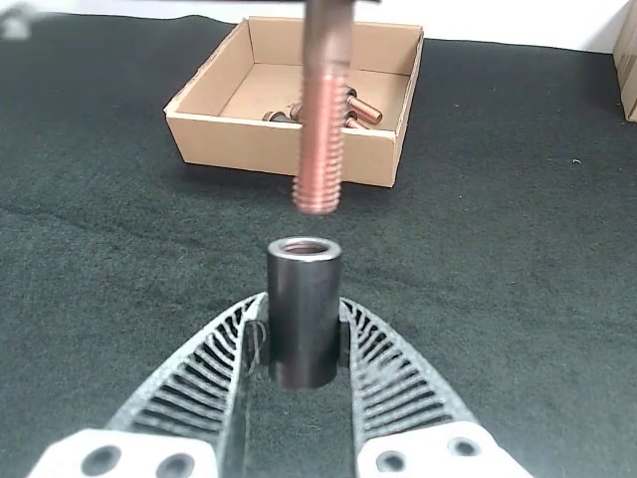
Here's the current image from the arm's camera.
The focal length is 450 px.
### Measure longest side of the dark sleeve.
40 mm.

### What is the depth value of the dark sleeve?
112 mm.

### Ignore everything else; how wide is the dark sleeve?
19 mm.

